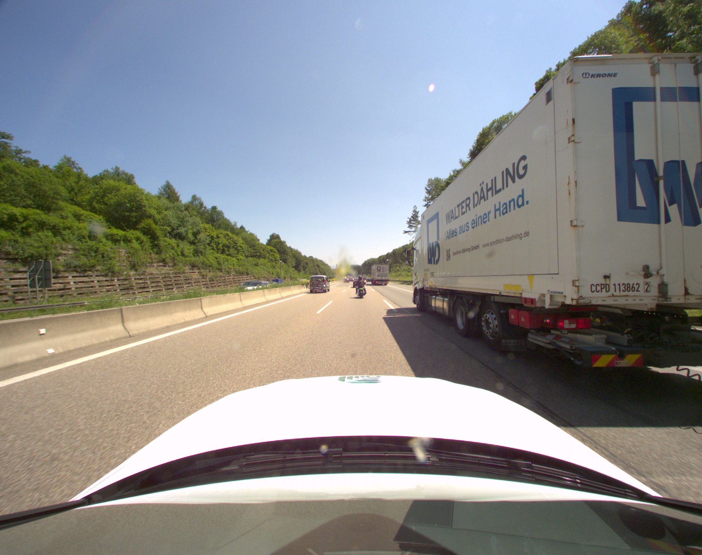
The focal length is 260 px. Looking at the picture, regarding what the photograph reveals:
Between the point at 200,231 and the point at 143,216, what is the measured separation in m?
17.0

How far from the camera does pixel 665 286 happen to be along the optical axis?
2489 mm

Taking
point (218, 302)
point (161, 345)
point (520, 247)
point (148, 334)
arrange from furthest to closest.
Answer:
point (218, 302), point (148, 334), point (161, 345), point (520, 247)

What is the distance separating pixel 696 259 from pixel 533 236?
1.50 meters

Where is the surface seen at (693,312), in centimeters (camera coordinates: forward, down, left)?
(272, 37, -350)

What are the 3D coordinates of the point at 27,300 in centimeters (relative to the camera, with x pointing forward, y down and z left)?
(2295, 215, 2868)

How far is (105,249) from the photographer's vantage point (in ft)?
103

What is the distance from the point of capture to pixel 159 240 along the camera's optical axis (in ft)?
131

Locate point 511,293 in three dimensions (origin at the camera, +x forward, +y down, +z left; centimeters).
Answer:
(445, 29, -263)

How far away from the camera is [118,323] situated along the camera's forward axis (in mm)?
6981

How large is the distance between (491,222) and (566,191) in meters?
1.78

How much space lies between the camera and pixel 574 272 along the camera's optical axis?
3.06 metres

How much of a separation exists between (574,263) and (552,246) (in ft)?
1.39

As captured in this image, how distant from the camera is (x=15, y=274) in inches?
886

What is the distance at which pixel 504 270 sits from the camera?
14.8 feet

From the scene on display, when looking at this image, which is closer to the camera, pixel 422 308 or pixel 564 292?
pixel 564 292

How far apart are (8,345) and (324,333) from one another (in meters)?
5.92

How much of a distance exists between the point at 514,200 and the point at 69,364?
828 cm

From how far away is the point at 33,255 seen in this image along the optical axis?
78.1 ft

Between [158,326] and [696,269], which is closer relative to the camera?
[696,269]

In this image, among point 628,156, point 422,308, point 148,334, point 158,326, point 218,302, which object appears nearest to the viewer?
point 628,156

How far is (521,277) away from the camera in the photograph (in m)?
4.07

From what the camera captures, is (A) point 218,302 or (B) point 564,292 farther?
(A) point 218,302
